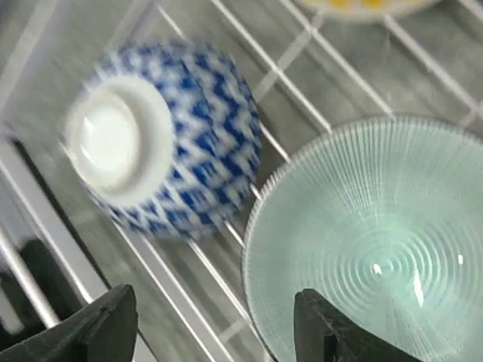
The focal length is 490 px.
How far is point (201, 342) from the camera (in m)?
0.356
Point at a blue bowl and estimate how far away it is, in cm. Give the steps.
Location: (162, 139)
Edges: (163, 42), (163, 238)
Apparent size = 238 - 42 = 196 px
Physical size ≈ 10.1 cm
Distance = focal length * physical size / apparent size = 490 * 10.1 / 196 = 25.2 cm
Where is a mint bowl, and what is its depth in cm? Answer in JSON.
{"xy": [405, 245], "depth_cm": 20.5}
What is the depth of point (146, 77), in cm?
23.8
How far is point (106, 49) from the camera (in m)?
0.362
